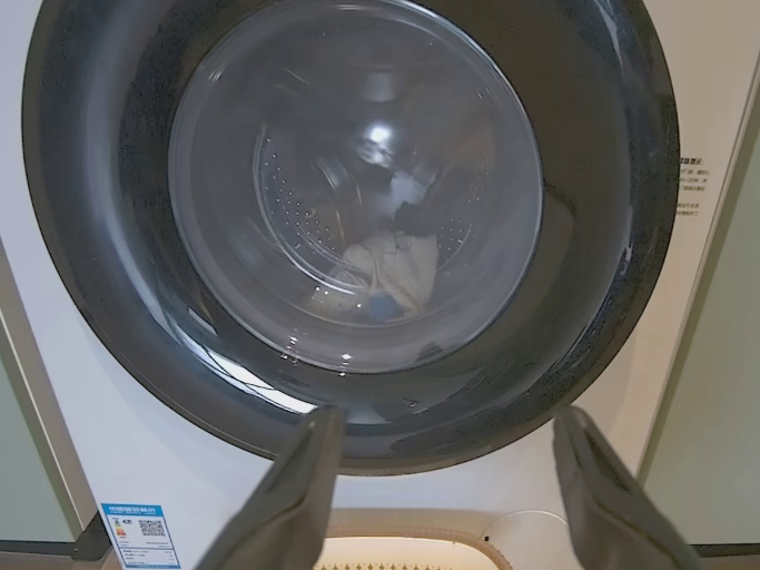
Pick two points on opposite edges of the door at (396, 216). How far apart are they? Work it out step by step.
Physical span ≈ 46.8 cm
Endpoints: (37, 216), (672, 216)
Apparent span = 672 - 37 = 635 px
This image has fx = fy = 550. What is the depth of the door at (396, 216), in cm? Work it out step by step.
Distance from the camera = focal length * physical span / apparent span = 550 * 46.8 / 635 = 40.5 cm
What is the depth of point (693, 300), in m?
0.486
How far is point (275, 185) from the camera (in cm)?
45.2
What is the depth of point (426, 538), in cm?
57.7
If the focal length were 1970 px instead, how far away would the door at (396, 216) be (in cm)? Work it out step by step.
Distance from the camera = focal length * physical span / apparent span = 1970 * 46.8 / 635 = 145.2 cm
